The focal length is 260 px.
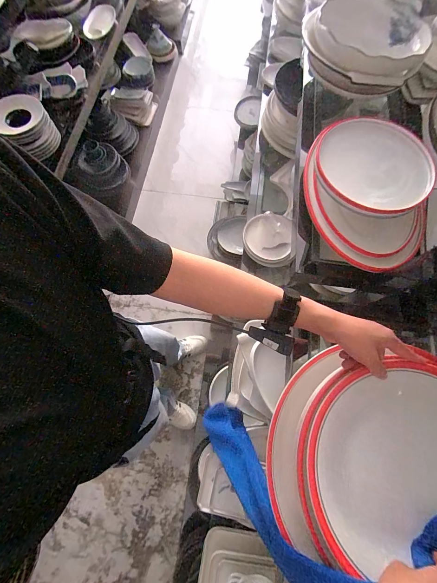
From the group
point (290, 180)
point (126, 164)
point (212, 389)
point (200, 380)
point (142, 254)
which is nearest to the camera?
point (142, 254)

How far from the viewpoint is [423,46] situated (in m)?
0.62

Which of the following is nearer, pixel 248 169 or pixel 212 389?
pixel 212 389

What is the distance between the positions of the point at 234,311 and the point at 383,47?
824mm

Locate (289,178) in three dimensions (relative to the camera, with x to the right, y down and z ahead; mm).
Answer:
(293, -472, 1086)

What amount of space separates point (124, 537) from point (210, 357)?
2.919ft

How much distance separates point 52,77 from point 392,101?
4.506 feet

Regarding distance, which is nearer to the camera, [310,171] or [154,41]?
[310,171]

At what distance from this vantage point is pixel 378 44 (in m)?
0.68

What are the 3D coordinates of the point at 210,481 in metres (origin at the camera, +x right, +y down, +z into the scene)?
(-0.021, 0.499, 0.687)

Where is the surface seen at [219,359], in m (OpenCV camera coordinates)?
(0.007, 0.374, 1.446)

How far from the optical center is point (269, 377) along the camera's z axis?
68.6 cm

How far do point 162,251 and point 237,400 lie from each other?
1.836 feet

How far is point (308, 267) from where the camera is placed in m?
0.62

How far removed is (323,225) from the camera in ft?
1.83

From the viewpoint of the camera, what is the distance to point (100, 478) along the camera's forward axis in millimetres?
1268

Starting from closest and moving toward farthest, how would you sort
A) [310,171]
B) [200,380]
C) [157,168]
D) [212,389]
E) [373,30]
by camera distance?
1. [310,171]
2. [373,30]
3. [212,389]
4. [200,380]
5. [157,168]

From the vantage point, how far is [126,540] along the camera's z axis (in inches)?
47.25

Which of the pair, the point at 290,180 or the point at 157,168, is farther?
the point at 157,168

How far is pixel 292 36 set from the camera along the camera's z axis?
4.601ft

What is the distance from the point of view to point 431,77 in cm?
63.4

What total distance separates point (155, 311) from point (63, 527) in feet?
3.55

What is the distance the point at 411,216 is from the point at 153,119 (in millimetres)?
2056
